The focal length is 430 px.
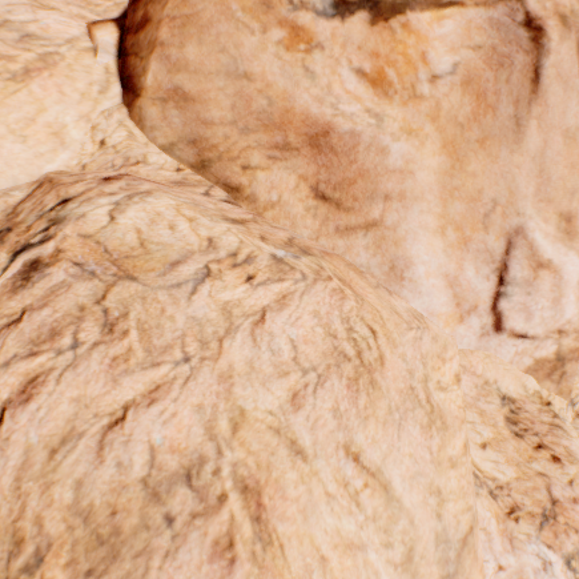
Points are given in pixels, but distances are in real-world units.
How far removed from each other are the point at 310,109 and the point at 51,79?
3131 millimetres

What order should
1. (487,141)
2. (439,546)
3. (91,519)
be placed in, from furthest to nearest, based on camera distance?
(487,141), (439,546), (91,519)

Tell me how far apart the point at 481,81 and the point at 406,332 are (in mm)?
2822

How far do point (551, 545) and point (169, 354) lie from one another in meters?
3.35

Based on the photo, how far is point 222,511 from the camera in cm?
215

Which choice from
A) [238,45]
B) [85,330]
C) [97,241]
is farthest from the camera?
[238,45]

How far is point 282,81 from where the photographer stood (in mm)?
4601

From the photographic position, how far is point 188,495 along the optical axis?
2.20m

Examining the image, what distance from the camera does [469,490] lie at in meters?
2.73

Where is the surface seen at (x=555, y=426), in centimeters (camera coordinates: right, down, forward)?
(271, 139, 408)

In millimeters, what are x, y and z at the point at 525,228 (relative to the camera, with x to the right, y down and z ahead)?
(2499, -649, 4222)

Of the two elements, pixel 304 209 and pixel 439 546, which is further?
pixel 304 209

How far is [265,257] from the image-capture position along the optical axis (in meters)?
3.36

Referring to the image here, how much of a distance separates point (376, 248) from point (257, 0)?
9.72 feet

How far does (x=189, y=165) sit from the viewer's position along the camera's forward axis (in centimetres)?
515

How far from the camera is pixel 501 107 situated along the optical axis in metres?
4.08

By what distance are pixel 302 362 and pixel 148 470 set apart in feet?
3.45

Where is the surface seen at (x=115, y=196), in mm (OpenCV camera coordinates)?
(-1442, -793, 3765)

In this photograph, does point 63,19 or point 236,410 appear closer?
point 236,410

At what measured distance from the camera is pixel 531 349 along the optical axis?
4.47 meters

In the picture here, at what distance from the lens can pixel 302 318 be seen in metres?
3.06

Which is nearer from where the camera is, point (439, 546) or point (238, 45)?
point (439, 546)

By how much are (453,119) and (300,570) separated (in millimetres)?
4113
